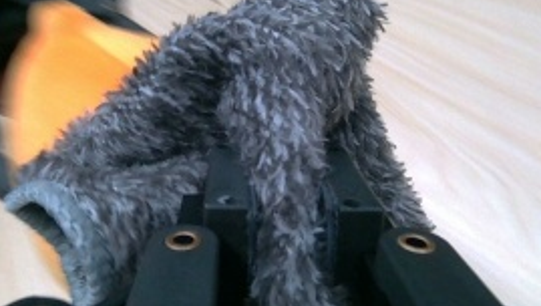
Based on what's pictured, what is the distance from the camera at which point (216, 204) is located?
0.07m

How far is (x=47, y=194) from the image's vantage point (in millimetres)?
85

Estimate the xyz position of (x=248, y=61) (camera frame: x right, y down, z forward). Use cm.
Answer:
(-0.5, -1.8, 8.8)

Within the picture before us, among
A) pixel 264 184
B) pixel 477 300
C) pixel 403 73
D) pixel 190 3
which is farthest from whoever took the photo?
pixel 190 3

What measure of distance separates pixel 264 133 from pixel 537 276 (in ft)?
0.55

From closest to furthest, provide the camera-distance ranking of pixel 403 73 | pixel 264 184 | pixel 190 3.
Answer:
pixel 264 184
pixel 403 73
pixel 190 3

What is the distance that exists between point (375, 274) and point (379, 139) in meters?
0.04

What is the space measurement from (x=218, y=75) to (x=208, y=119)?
0.01 m

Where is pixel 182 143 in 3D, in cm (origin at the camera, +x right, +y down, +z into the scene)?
(-2.0, -0.2, 9.5)

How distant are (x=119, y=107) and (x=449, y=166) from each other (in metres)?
0.20

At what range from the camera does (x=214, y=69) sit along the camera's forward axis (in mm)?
89

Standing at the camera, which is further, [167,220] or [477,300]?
[167,220]

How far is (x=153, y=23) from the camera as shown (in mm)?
417

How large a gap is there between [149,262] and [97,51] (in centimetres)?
8.1

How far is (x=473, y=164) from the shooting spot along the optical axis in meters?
0.24

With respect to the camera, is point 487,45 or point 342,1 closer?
point 342,1

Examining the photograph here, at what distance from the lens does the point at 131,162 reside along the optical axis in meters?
0.09

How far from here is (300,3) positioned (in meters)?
0.09

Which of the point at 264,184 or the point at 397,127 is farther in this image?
the point at 397,127

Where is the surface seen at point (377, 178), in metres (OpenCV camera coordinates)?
(0.024, 0.006, 0.103)

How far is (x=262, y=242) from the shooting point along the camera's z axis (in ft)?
0.26

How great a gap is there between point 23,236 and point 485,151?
27.0 cm

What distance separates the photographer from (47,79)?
12.1 cm
